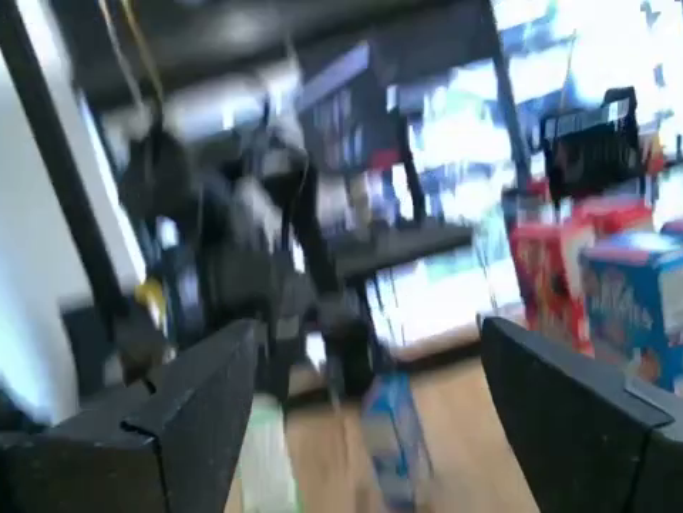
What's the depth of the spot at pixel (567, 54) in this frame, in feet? 11.8 ft
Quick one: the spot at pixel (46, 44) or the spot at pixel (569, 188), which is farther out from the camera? the spot at pixel (46, 44)
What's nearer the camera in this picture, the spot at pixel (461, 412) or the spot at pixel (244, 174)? the spot at pixel (244, 174)
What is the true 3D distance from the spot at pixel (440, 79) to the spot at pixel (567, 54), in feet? 3.3 ft
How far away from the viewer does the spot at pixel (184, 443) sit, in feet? 0.2 ft
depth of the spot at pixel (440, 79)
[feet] 11.7 ft
